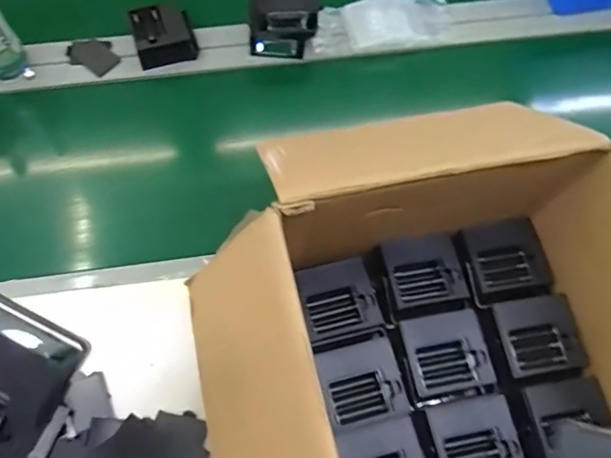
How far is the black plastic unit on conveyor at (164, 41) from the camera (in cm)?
76.5
